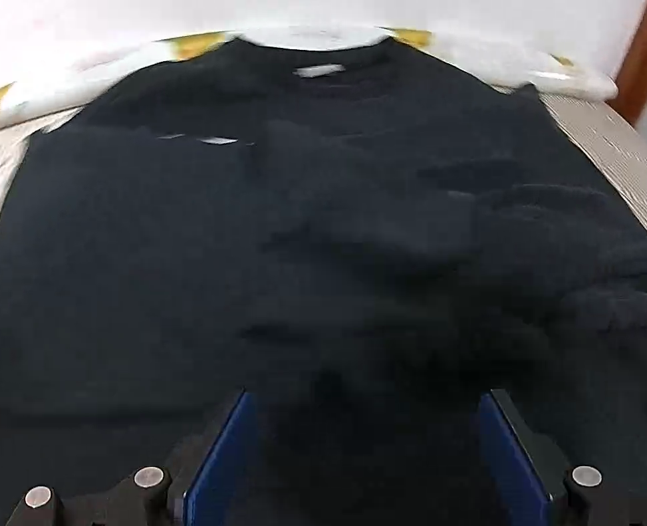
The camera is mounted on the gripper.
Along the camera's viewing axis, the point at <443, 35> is 0.42 m out.
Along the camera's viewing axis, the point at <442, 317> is 0.19 m out.
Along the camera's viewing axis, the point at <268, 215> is 0.23 m out.
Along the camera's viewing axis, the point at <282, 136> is 0.28 m out.
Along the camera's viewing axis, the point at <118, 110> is 0.30 m out.
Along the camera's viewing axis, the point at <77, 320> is 0.17 m out.
